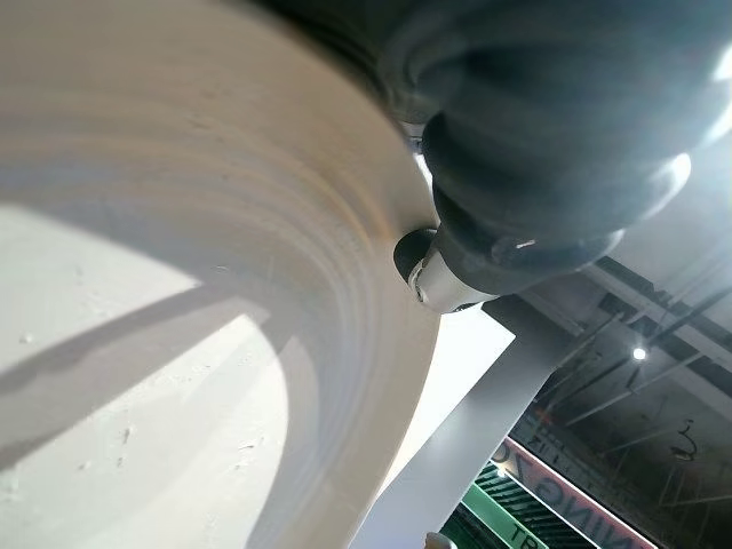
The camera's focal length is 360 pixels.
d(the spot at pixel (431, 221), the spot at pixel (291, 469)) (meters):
0.118
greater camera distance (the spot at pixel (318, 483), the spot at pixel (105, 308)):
spot at pixel (318, 483)
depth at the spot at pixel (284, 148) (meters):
0.105
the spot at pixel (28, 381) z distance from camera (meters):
0.094
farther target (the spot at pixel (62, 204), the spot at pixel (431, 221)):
spot at pixel (431, 221)
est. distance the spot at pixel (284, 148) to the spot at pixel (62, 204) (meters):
0.058
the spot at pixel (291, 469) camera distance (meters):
0.153
